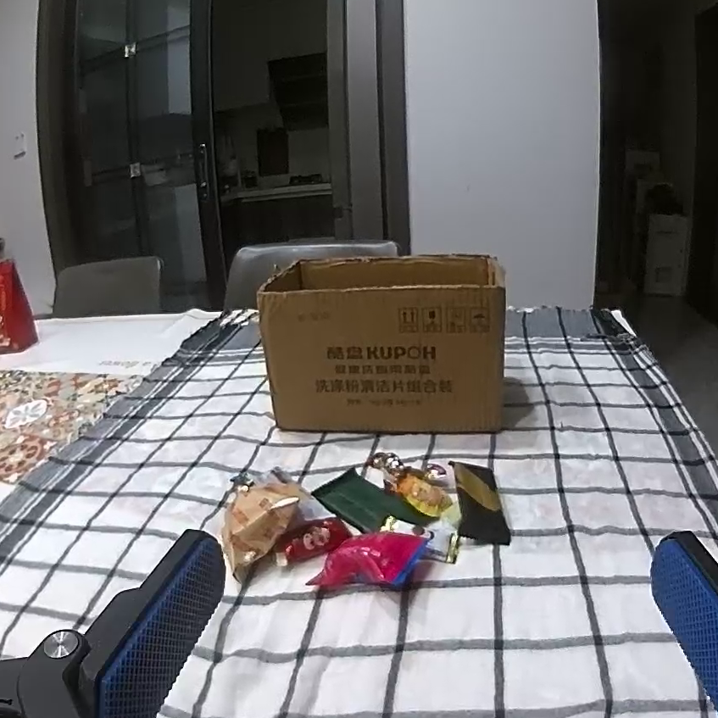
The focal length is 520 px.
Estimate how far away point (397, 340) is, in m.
0.477
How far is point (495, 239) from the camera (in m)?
1.591
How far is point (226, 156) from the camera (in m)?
3.647
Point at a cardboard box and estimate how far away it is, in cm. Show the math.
Location: (371, 342)
Endpoints: (263, 343), (503, 343)
Apparent size = 503 - 263 = 240 px
True size ≈ 22.8 cm
Distance = focal length * true size / apparent size = 520 * 22.8 / 240 = 49.4 cm
